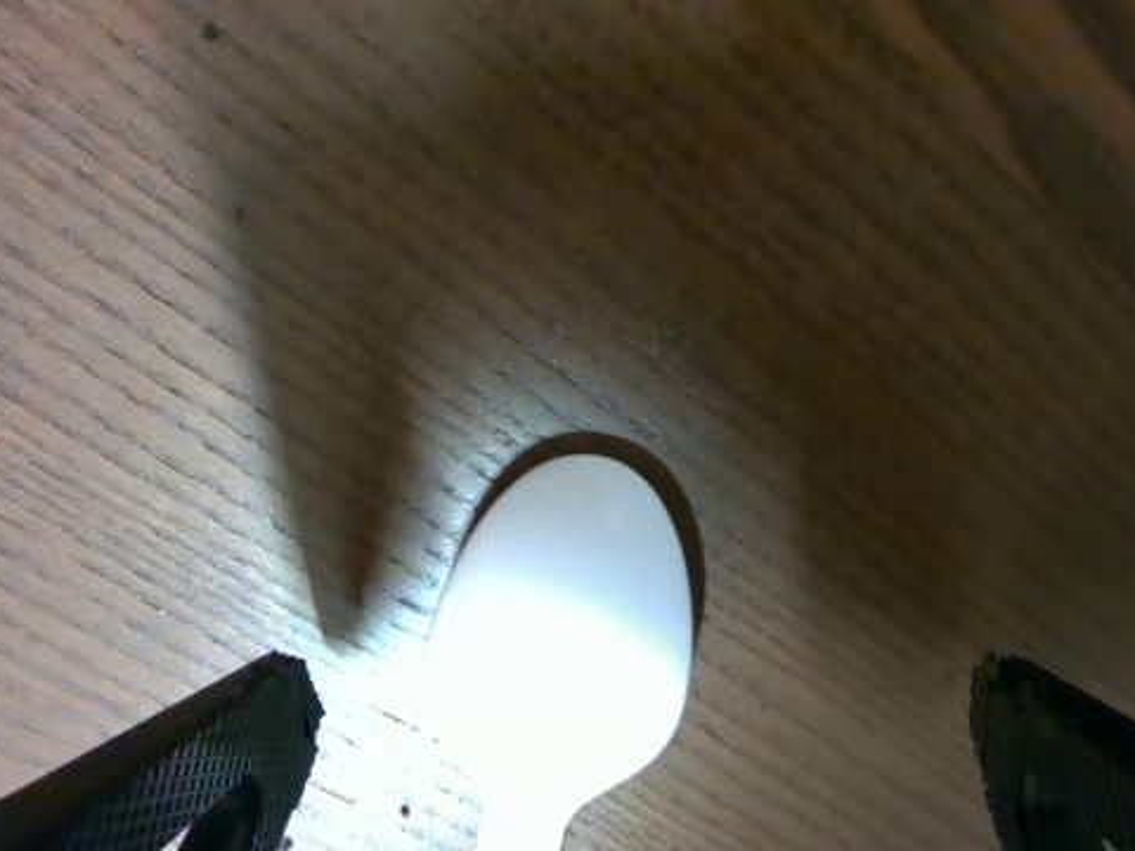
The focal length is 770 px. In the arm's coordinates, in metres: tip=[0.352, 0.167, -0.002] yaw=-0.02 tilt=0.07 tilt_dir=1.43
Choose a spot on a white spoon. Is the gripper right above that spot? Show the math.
White spoon: at (559, 665)
Going straight down, the gripper lands at: (627, 671)
Offset right in the picture: about -0.009 m
Offset up in the picture: about 0.001 m
Picture right, in the arm's axes = (cos(yaw), sin(yaw)) = (cos(-0.02), sin(-0.02)) = (1.000, -0.020)
Picture up, in the arm's axes = (-sin(yaw), cos(yaw)) = (0.020, 1.000)
Move = offset right * picture right + offset up * picture up = -0.009 * (1.000, -0.020) + 0.001 * (0.020, 1.000) = (-0.009, 0.001) m
New position = tip + move = (0.352, 0.167) + (-0.009, 0.001) = (0.343, 0.168) m
Distance to move = sqrt((-0.009)^2 + 0.001^2) = 0.009 m
Lined up (within 0.02 m)? 0.009 < 0.02, so yes
